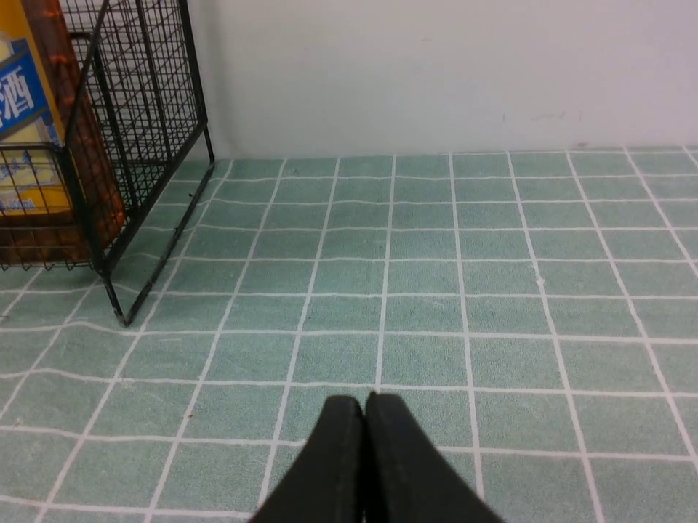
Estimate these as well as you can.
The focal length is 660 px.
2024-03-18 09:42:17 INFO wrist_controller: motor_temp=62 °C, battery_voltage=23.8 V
Operator: As seen in the photo, which lies farther from the camera: the green tiled cloth at (518,290) or the point at (434,378)?
Robot: the green tiled cloth at (518,290)
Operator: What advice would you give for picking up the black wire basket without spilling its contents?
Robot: Grip the frame firmly and keep the basket level while lifting it slowly.
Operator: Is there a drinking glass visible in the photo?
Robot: No, there is not.
Operator: Is the camera more than 300 millimetres away from the point at (147,170)? Yes or no?
Robot: yes
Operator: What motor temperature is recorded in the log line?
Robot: 62 °C
Operator: Taking depth into account, what's the distance between the point at (369,121) and the green tiled cloth at (518,290)?
Robot: ~224 millimetres
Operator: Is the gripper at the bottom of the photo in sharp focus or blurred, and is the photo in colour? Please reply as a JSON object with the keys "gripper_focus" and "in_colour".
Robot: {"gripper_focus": "blurred", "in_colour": true}
